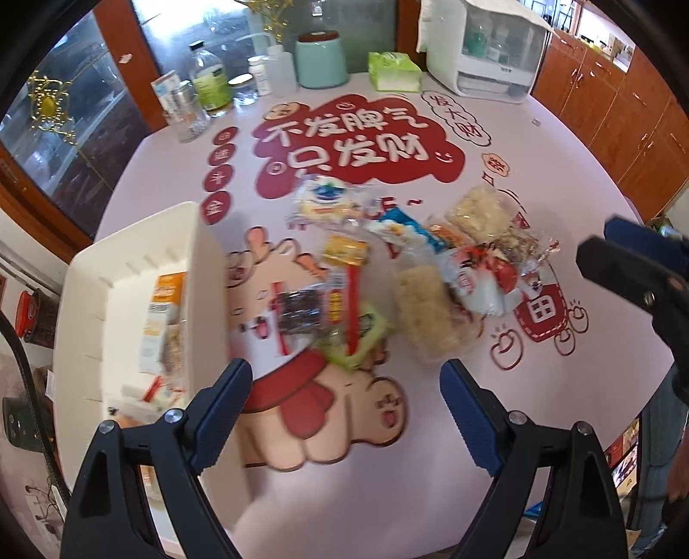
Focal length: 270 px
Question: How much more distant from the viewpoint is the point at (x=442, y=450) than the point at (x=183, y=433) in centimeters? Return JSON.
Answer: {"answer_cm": 13.6}

